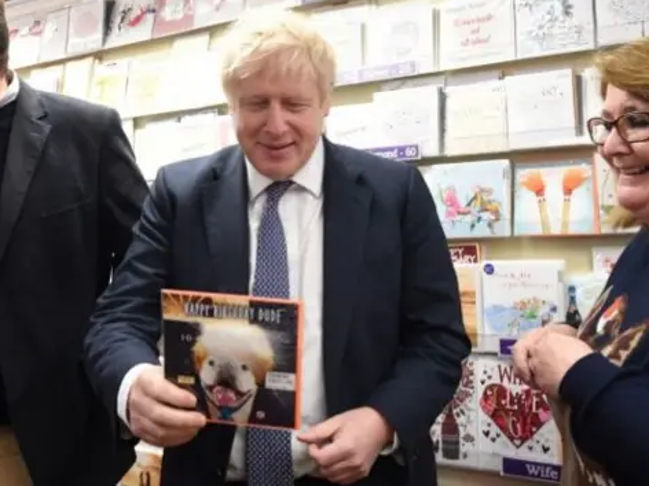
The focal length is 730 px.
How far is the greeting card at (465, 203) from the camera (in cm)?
221.9
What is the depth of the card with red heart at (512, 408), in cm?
217.6
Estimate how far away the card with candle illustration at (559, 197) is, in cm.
210.0
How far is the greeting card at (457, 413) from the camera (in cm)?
225.6
